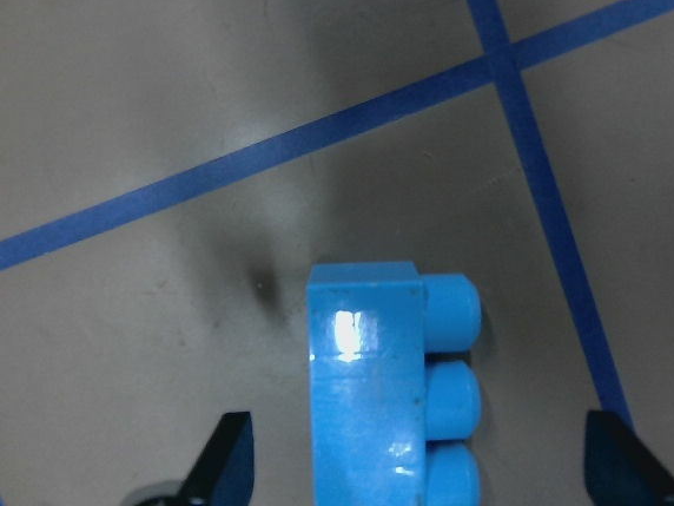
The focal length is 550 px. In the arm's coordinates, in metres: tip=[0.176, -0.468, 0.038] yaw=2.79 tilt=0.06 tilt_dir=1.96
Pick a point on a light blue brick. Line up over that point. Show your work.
Light blue brick: at (367, 400)
Spot straight below the gripper: (417, 397)
Gap right in the picture ≈ -0.016 m
Gap up in the picture ≈ 0.000 m
Picture right, in the arm's axes = (cos(yaw), sin(yaw)) = (cos(2.79), sin(2.79)) = (-0.939, 0.344)
Picture up, in the arm's axes = (-sin(yaw), cos(yaw)) = (-0.344, -0.939)
Move = gap right · picture right + gap up · picture up = -0.016 · (-0.939, 0.344) + 0.000 · (-0.344, -0.939) = (0.015, -0.006) m
Target = tip + move = (0.176, -0.468) + (0.015, -0.006) = (0.191, -0.474) m
Distance to move = √(0.015² + (-0.006)²) = 0.016 m
Already lined up (within 0.02 m)? 0.016 < 0.02, so yes
